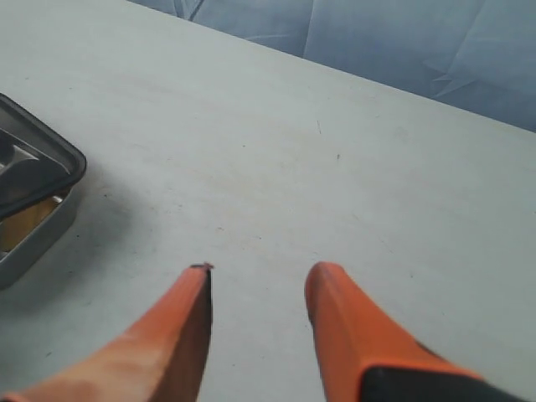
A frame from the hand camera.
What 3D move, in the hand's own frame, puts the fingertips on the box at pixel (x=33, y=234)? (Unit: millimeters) You'd move 224mm to the left, 117mm down and 264mm forward.
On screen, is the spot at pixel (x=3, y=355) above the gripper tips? No.
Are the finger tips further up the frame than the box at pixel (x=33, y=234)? No.
